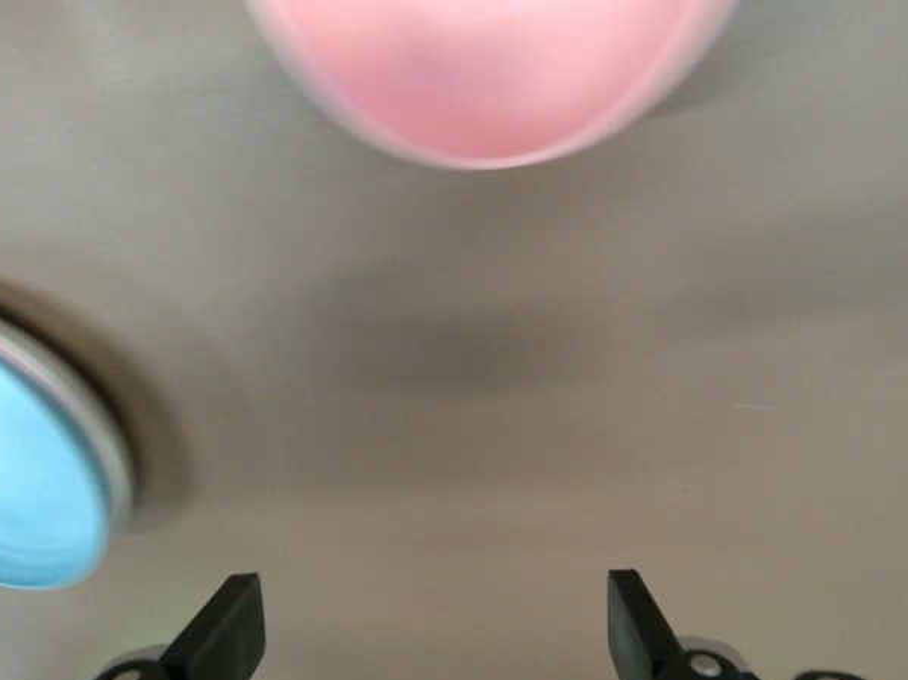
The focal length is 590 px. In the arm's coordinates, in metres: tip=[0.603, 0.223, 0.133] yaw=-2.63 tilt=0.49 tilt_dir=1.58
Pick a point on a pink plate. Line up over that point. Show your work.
Pink plate: pixel (470, 84)
Where the gripper would land: (522, 345)
Offset right in the image ≈ -0.020 m
Offset up in the image ≈ 0.114 m
Image right, in the arm's axes = (cos(yaw), sin(yaw)) = (cos(-2.63), sin(-2.63)) = (-0.872, -0.490)
Image up, in the arm's axes = (-sin(yaw), cos(yaw)) = (0.490, -0.872)
Move = offset right × image right + offset up × image up = -0.020 × (-0.872, -0.490) + 0.114 × (0.490, -0.872) = (0.073, -0.090) m
Goal = tip + move = (0.603, 0.223) + (0.073, -0.090) = (0.676, 0.133) m
Distance to move = √(0.073² + (-0.090)²) = 0.116 m
Lined up to begin with (within 0.02 m)? 0.116 ≥ 0.02, so no
